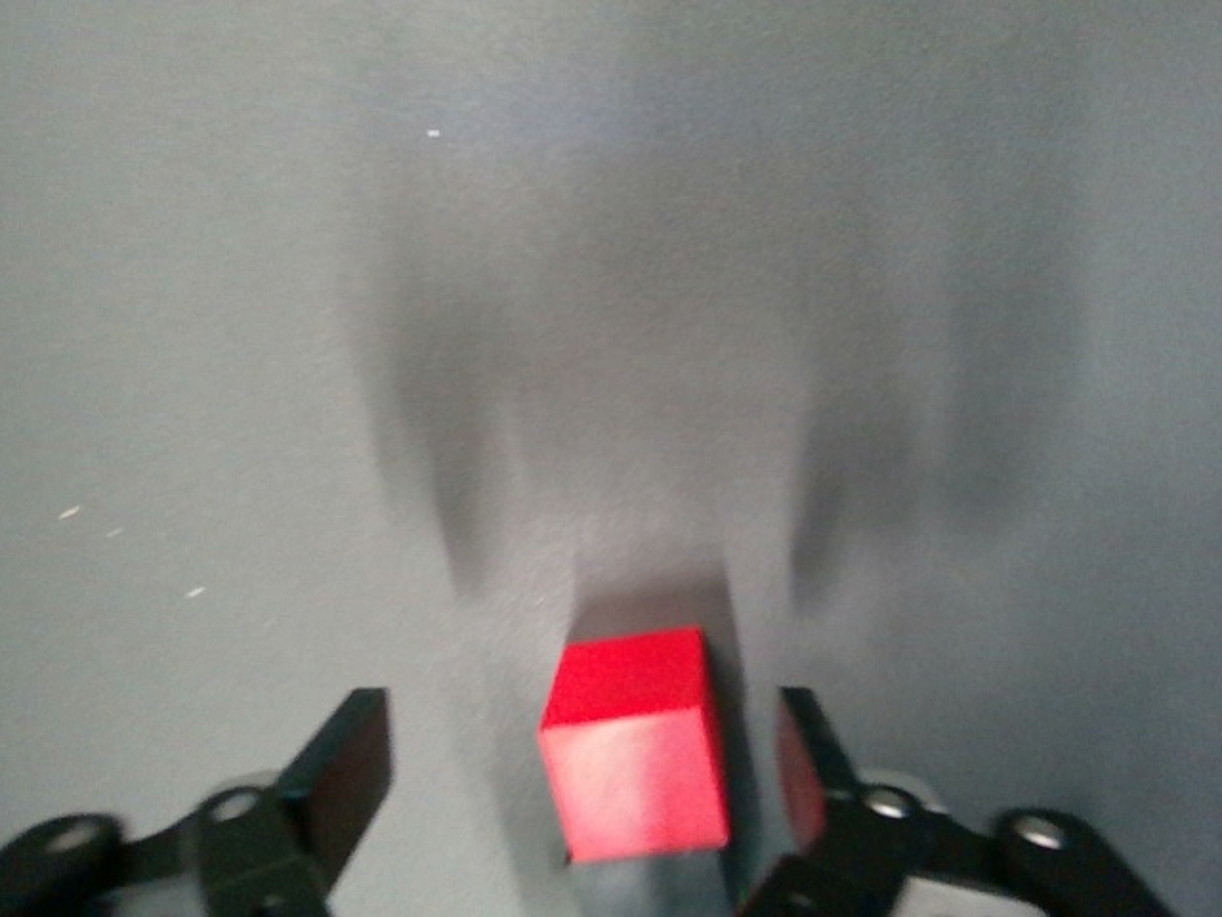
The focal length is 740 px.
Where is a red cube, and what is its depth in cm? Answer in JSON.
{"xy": [631, 736], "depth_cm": 15.6}
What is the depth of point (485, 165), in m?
0.159
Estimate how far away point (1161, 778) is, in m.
0.184
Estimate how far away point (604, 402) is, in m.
0.170
